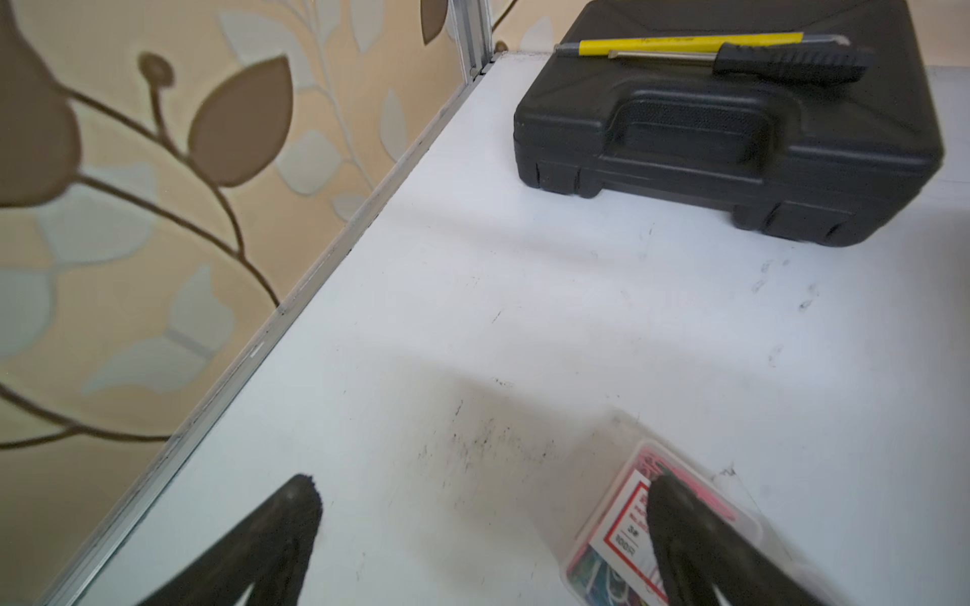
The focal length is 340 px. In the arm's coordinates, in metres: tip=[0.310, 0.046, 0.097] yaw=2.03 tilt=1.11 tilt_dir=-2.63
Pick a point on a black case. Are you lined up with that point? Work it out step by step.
Black case: pixel (813, 160)
Where the gripper would land if it went straight down: (505, 525)
Offset right in the image ~ 0.177 m
Offset up in the image ~ 0.149 m
Image right, in the arm's axes = (cos(yaw), sin(yaw)) = (cos(2.03), sin(2.03)) = (-0.443, 0.896)
Image up, in the arm's axes = (-sin(yaw), cos(yaw)) = (-0.896, -0.443)
Move = offset right * image right + offset up * image up = 0.177 * (-0.443, 0.896) + 0.149 * (-0.896, -0.443) = (-0.212, 0.093) m
Goal = tip + move = (0.310, 0.046) + (-0.212, 0.093) = (0.098, 0.139) m
Distance to move = sqrt((-0.212)**2 + 0.093**2) = 0.232 m
Lined up (within 0.02 m)? 0.232 >= 0.02, so no
